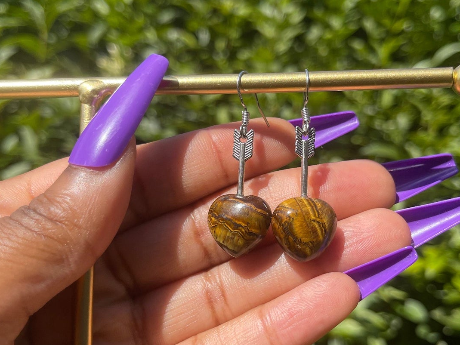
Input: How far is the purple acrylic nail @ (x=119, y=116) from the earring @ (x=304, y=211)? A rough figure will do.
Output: Roughly 2 in.
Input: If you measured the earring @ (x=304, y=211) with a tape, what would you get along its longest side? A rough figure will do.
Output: Roughly 2 in.
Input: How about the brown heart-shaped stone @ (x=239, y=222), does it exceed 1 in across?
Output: No.
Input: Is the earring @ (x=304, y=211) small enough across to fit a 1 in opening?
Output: Yes.
